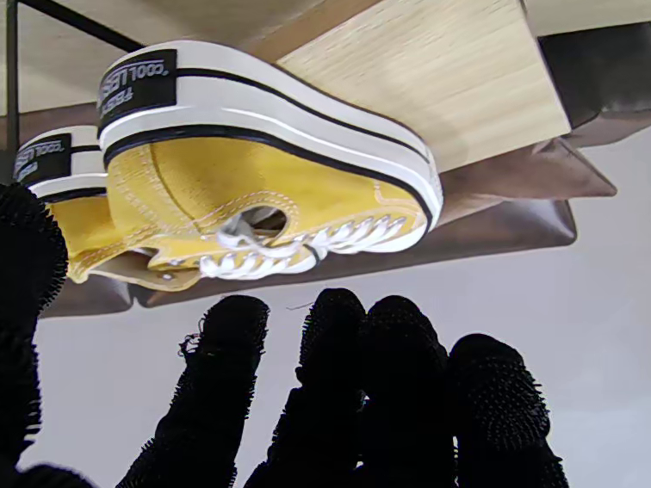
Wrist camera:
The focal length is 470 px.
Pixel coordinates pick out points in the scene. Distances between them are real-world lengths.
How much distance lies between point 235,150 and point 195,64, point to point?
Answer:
Straight line: 3.0 cm.
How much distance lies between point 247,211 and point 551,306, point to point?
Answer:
Straight line: 34.7 cm.
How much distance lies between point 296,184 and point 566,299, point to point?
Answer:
Straight line: 33.9 cm.
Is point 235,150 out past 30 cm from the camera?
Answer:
no
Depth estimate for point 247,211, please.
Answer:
The camera is 16.2 cm from point 247,211.
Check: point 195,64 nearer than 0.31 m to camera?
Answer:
yes
